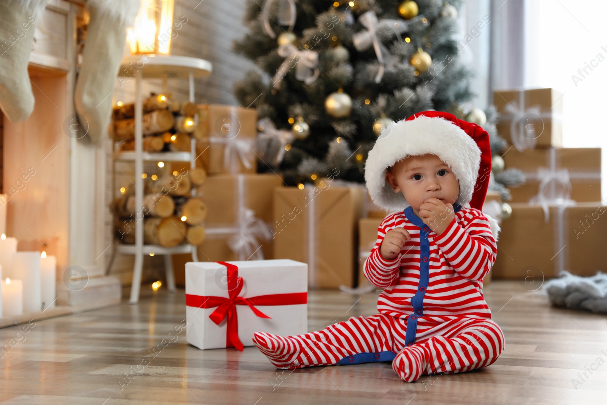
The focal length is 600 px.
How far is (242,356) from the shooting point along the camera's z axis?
1.38m

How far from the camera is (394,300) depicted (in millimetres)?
1310

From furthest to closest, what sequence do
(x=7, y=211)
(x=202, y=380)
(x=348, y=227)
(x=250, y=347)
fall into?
1. (x=348, y=227)
2. (x=7, y=211)
3. (x=250, y=347)
4. (x=202, y=380)

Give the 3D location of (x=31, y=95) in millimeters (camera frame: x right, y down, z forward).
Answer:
(-793, -312, 1747)

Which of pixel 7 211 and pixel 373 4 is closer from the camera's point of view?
pixel 7 211

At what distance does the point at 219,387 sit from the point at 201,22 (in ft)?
7.93

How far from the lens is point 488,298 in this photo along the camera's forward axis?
2.25m

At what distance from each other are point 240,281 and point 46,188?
100 centimetres

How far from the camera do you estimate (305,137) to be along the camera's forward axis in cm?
272

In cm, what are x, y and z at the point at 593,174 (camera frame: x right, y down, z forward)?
(141, -13, 291)

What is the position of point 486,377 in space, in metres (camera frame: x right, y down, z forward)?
(0.36, 0.35, 1.19)

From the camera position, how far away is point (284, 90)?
111 inches

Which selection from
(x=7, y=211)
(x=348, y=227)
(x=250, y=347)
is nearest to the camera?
(x=250, y=347)

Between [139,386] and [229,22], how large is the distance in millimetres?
2694

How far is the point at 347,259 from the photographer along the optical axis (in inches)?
98.3

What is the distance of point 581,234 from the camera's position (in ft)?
8.96

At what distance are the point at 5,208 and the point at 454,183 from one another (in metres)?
1.48

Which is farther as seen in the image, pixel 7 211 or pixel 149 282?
pixel 149 282

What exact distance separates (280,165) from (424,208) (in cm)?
175

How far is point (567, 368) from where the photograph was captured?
1.26 m

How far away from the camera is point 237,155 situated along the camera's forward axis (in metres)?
2.64

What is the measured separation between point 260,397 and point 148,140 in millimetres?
1456

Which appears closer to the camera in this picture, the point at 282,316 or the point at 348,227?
the point at 282,316
